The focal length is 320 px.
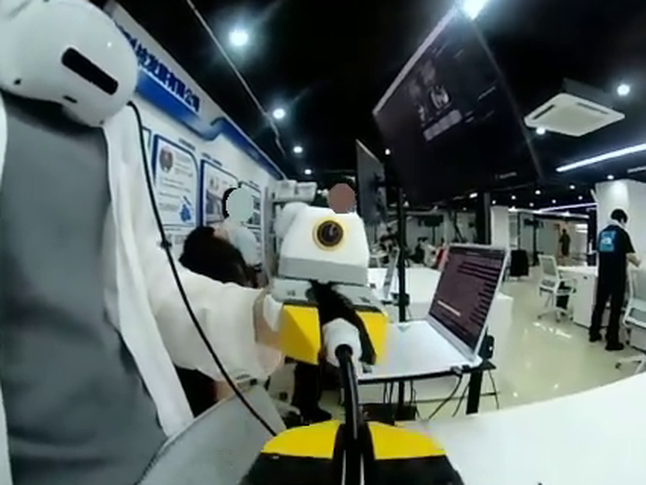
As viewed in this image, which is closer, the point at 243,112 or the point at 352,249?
the point at 352,249

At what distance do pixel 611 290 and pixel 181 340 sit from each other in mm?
3609

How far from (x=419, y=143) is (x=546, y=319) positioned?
4.036 meters

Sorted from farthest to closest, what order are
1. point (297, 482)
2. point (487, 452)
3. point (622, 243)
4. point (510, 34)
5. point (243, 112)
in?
point (243, 112)
point (622, 243)
point (510, 34)
point (487, 452)
point (297, 482)

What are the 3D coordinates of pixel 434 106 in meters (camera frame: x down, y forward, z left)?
(-0.310, 0.637, -0.237)

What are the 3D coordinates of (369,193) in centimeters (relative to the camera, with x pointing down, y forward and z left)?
(-24.3, 153.7, -22.1)

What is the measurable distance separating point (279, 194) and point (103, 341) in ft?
14.008

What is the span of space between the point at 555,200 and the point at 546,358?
11.839 ft

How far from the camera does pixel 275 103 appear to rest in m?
3.422

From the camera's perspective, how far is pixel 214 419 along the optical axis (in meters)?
0.300

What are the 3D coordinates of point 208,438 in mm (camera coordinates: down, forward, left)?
(200, 274, 127)

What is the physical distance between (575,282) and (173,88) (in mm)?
4818

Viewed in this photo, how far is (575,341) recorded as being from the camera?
252.7 centimetres

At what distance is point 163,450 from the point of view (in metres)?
0.226

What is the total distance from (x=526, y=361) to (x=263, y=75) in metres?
3.680

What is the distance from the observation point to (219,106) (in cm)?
288.8

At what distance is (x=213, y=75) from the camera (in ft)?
8.363

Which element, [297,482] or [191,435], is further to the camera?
[191,435]

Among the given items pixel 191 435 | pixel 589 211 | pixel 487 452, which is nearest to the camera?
pixel 191 435

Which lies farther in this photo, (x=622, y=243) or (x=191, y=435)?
(x=622, y=243)

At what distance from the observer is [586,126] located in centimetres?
237.4

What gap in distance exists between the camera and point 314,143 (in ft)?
15.084

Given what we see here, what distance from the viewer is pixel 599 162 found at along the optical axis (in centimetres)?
378.5
